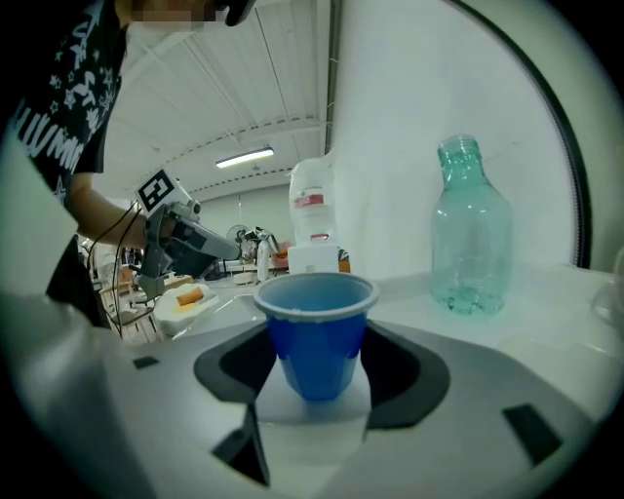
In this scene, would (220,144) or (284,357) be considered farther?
(220,144)

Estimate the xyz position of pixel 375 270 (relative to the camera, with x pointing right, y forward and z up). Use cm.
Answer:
(40.6, 95.0, -15.6)

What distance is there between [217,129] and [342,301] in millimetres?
3233

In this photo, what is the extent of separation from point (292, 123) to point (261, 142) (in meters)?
0.82

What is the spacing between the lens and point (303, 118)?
2.04 metres

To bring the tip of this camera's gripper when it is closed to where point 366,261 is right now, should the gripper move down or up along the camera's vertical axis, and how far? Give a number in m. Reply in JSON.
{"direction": "down", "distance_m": 0.064}

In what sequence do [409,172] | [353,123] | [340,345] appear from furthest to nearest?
[353,123]
[409,172]
[340,345]

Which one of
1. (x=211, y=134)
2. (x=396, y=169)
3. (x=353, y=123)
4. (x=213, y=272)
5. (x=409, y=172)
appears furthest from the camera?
(x=213, y=272)

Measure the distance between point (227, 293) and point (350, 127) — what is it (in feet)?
10.59

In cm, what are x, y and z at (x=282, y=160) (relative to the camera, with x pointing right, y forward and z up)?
(-85.6, 337.6, 222.0)

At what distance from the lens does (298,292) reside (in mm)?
117

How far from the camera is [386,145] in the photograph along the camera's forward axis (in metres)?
0.58

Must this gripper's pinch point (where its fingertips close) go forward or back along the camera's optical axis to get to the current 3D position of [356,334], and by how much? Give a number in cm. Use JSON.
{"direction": "back", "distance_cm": 2.5}

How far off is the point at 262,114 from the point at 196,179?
3.02 meters

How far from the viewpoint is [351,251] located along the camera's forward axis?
5.836ft

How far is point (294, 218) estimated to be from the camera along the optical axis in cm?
87.2

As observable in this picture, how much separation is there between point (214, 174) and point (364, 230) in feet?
14.22

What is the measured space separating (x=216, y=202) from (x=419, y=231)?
5.35 metres

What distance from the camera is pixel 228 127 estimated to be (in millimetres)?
1900

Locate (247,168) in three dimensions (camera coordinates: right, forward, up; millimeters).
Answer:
(-1841, 3457, 2130)

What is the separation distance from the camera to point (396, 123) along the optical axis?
0.45 m

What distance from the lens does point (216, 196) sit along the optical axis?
408.3cm

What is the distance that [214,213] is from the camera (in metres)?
4.19

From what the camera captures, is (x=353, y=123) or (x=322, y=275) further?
(x=353, y=123)

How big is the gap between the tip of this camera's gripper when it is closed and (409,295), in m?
0.21

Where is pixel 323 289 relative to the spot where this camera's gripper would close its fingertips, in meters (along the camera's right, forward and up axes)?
(0.013, 0.012, 0.018)
